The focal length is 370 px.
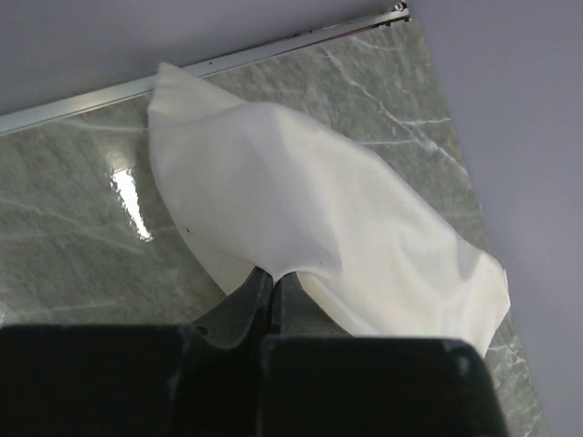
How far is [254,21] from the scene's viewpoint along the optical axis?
0.284 meters

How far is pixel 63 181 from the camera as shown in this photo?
248mm

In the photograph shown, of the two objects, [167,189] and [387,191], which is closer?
[167,189]

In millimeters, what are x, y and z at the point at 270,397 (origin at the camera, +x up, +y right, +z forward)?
(-15, -2, 31)

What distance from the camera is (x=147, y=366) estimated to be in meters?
0.032

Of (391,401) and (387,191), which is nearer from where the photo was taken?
(391,401)

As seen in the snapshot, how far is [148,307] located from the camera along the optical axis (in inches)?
10.64

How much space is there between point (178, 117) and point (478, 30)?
0.309 meters

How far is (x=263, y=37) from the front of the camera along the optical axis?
1.047 ft

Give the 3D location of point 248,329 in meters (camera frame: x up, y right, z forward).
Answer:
(-0.023, -0.009, 0.076)

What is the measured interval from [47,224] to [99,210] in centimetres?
3.3

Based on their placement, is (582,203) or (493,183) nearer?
(582,203)

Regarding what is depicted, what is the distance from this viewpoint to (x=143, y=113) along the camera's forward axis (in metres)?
0.271

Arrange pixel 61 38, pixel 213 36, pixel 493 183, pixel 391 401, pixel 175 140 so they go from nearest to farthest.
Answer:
pixel 391 401 < pixel 61 38 < pixel 175 140 < pixel 213 36 < pixel 493 183

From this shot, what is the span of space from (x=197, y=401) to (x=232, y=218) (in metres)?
0.171

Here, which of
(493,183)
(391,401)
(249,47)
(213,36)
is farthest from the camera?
(493,183)

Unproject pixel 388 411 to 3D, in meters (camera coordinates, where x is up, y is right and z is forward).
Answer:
(-0.016, 0.008, 0.029)

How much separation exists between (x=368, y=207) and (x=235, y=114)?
118mm

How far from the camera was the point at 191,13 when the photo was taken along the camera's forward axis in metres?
0.230

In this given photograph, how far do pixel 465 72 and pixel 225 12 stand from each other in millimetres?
269

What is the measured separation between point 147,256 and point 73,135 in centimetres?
9.9

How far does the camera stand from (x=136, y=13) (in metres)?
0.204

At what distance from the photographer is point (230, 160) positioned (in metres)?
0.216
